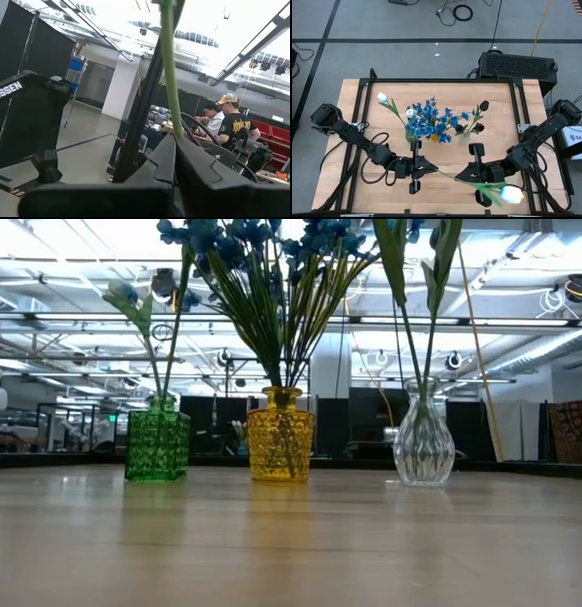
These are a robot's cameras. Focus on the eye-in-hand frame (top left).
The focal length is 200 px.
Q: i need the depth for the spot at pixel column 238, row 19
A: Approx. 3.13 metres
Q: Tell me the distance from the viewpoint to the spot at pixel column 217, row 26.
A: Approx. 3.54 metres
Q: i need the depth for the spot at pixel column 260, row 17
A: Approx. 2.88 metres
Q: From where this photo was taken, how far away is the spot at pixel column 64, row 51?
A: Approx. 2.67 metres
Q: Depth estimate for the spot at pixel column 92, row 77, please.
A: Approx. 5.81 metres
Q: Please compare the spot at pixel column 230, row 81 and the spot at pixel column 130, row 162 and say which is nearer to the camera.
A: The spot at pixel column 130, row 162
